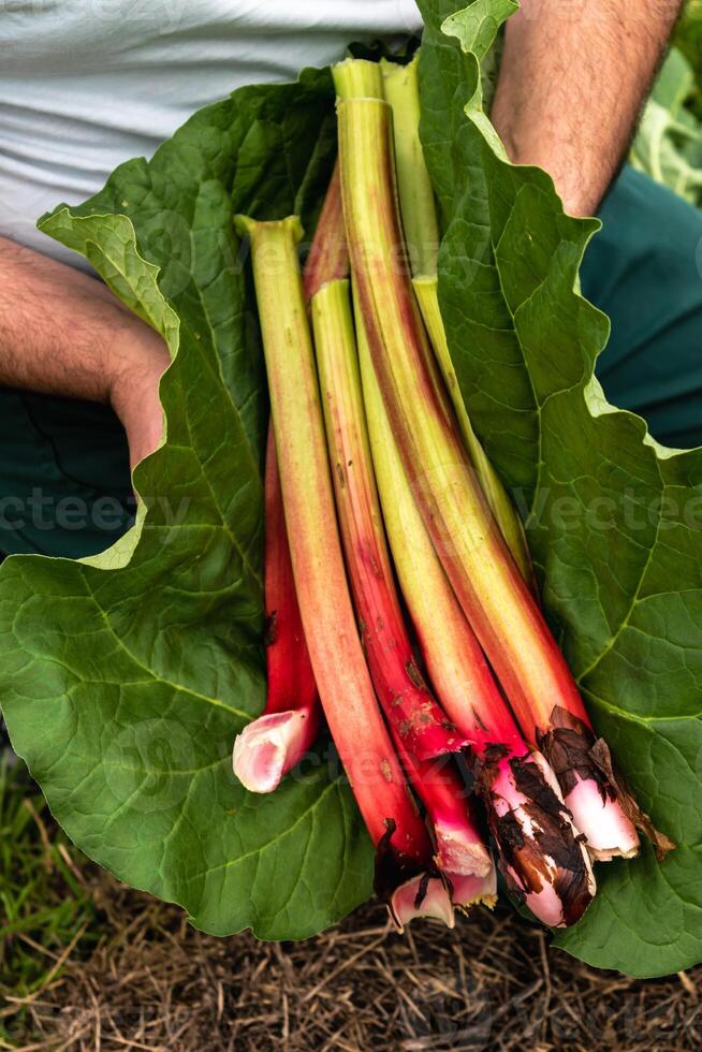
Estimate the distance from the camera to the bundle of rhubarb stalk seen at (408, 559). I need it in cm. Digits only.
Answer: 82.4
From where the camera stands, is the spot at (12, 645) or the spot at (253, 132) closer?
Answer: spot at (12, 645)
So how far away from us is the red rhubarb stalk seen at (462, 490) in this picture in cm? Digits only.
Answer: 82.3
